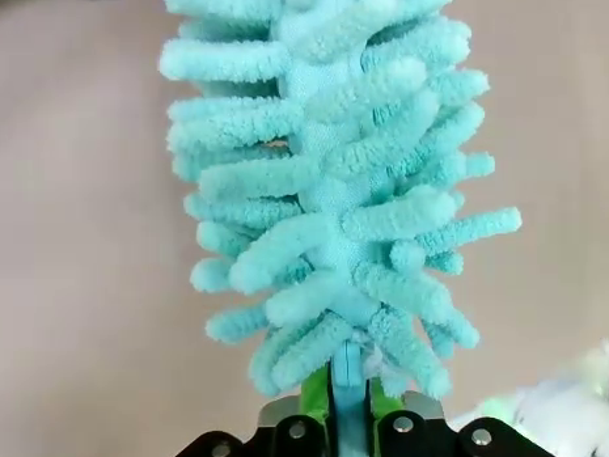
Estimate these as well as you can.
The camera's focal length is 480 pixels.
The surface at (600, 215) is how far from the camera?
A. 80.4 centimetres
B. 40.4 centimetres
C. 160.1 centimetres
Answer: B
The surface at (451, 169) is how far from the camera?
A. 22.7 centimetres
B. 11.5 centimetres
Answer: B
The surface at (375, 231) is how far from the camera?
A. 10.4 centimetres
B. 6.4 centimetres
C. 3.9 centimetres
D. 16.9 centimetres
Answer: A
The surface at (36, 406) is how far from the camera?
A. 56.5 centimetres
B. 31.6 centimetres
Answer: B
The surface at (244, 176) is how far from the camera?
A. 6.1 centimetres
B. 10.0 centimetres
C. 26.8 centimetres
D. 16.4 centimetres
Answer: B
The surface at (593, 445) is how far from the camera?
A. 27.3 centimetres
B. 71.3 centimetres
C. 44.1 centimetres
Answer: C
